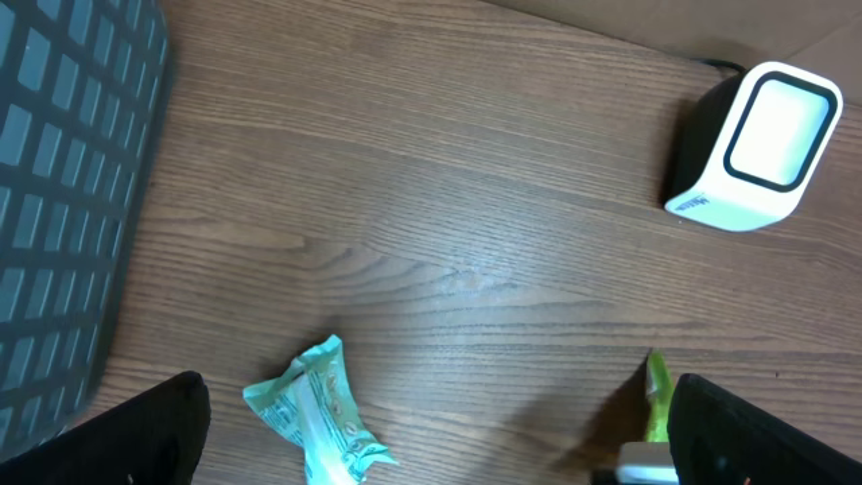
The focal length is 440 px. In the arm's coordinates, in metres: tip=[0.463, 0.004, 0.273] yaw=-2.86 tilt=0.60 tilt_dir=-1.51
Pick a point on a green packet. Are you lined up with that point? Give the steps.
Green packet: pixel (303, 403)
Where the gripper would land if it went straight down: (382, 325)
Offset right in the picture: about -0.056 m
Offset up in the picture: about -0.053 m
Picture right, in the arm's axes = (cos(yaw), sin(yaw)) = (cos(-2.86), sin(-2.86)) = (-0.961, -0.278)
Picture up, in the arm's axes = (-sin(yaw), cos(yaw)) = (0.278, -0.961)
Move = offset right * picture right + offset up * picture up = -0.056 * (-0.961, -0.278) + (-0.053) * (0.278, -0.961) = (0.039, 0.067) m
Target = tip + move = (0.463, 0.004) + (0.039, 0.067) = (0.502, 0.071) m
Length of the move = sqrt(0.039^2 + 0.067^2) = 0.078 m
Lined up (within 0.02 m)? 0.078 >= 0.02, so no
